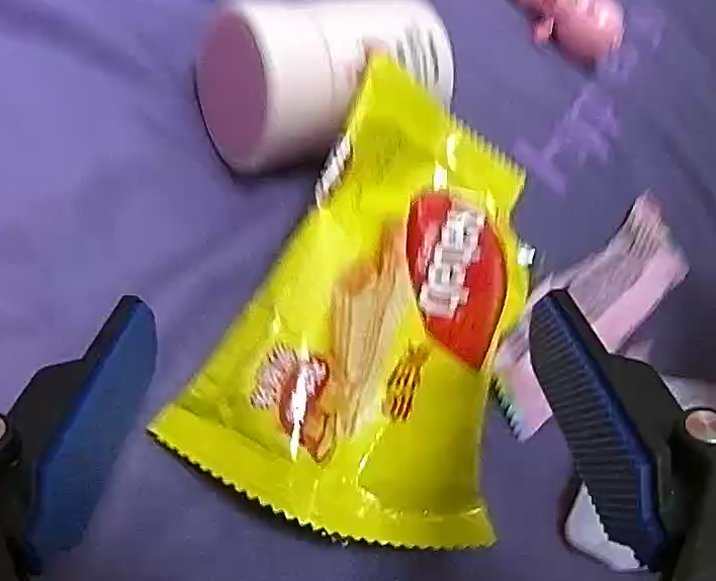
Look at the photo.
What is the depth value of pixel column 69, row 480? Roughly 7.8 cm from the viewpoint.
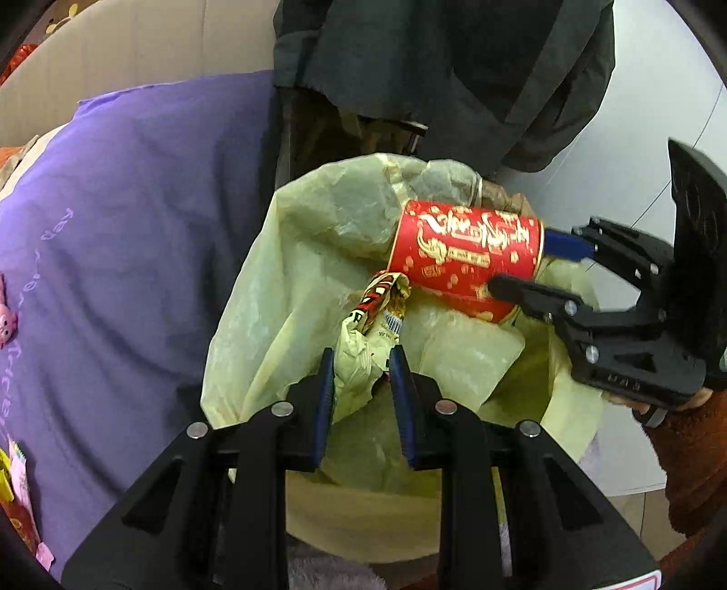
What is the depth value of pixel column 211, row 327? Roughly 16.4 cm from the viewpoint.
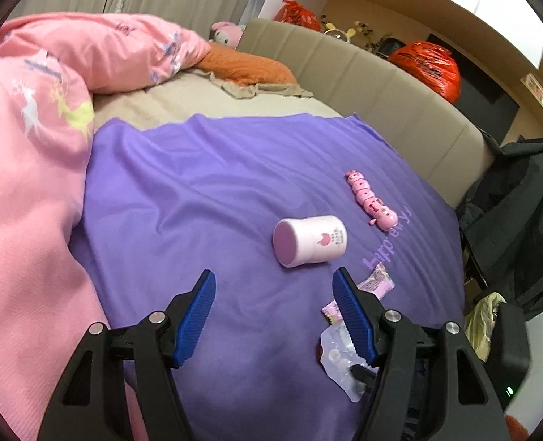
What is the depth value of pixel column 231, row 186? Roughly 26.9 cm from the viewpoint.
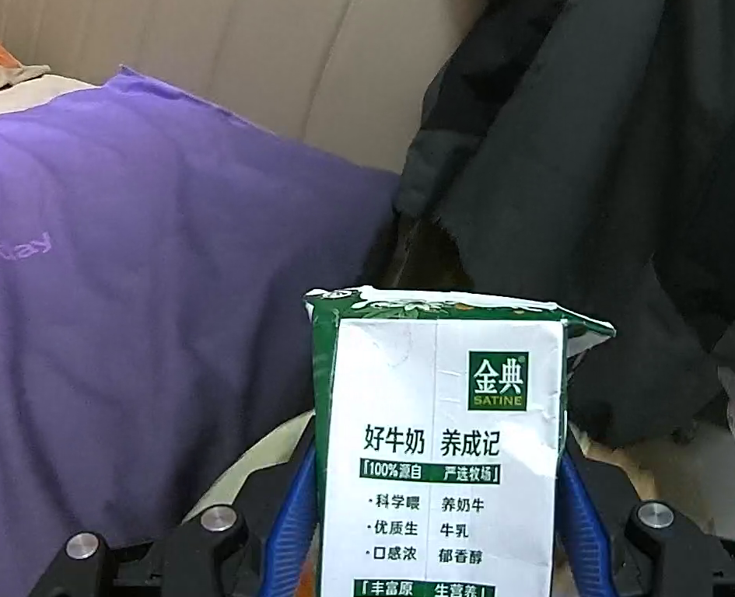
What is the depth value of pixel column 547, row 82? Roughly 42.8 cm from the viewpoint.
